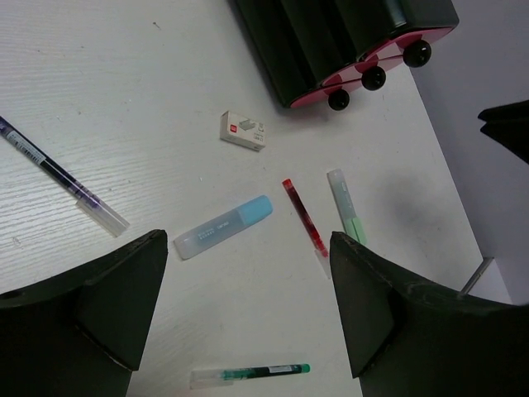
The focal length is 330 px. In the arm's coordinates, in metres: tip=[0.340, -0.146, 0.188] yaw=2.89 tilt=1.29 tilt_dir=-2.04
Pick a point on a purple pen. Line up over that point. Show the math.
Purple pen: pixel (91, 203)
Spot straight below the gripper: (133, 273)
Gap right in the picture ≈ -0.043 m
Gap up in the picture ≈ 0.055 m
Picture right, in the arm's axes = (cos(yaw), sin(yaw)) = (cos(2.89), sin(2.89)) = (-0.969, 0.249)
Picture up, in the arm's axes = (-sin(yaw), cos(yaw)) = (-0.249, -0.969)
Move = gap right · picture right + gap up · picture up = -0.043 · (-0.969, 0.249) + 0.055 · (-0.249, -0.969) = (0.028, -0.064) m
New position = tip + move = (0.340, -0.146) + (0.028, -0.064) = (0.368, -0.210) m
Distance to move = √(0.028² + (-0.064)²) = 0.070 m
Lined up already (within 0.02 m)? 0.070 ≥ 0.02, so no
